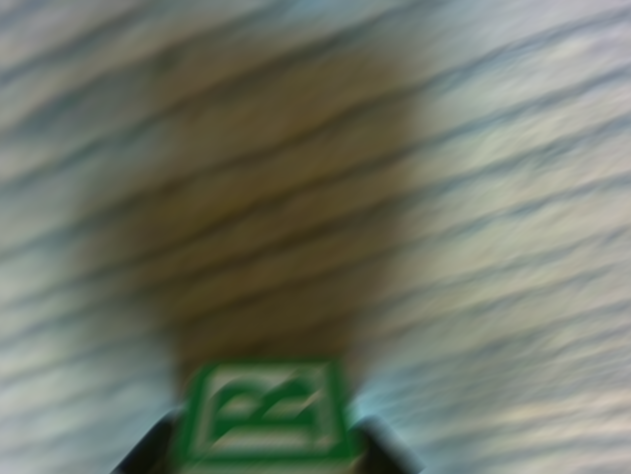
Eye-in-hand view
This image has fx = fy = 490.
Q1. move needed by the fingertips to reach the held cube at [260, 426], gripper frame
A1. Left by 0.3 centimetres, then up by 1.4 centimetres, then back by 1.0 centimetres.

